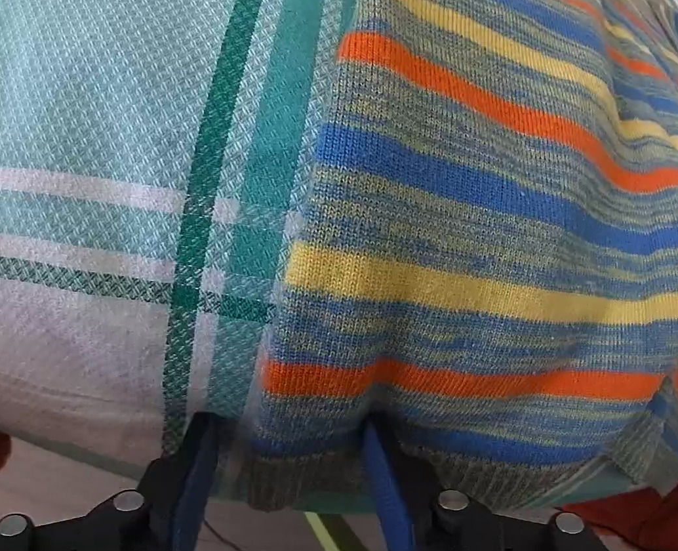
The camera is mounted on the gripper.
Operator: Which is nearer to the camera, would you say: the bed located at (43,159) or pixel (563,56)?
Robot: bed located at (43,159)
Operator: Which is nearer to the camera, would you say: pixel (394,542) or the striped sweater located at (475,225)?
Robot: pixel (394,542)
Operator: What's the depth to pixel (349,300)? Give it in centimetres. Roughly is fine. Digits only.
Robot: 9
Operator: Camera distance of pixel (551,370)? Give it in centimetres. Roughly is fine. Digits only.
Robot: 11
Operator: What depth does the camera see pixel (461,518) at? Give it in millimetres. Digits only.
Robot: 66
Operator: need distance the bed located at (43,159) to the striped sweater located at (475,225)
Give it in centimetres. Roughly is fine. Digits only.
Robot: 10
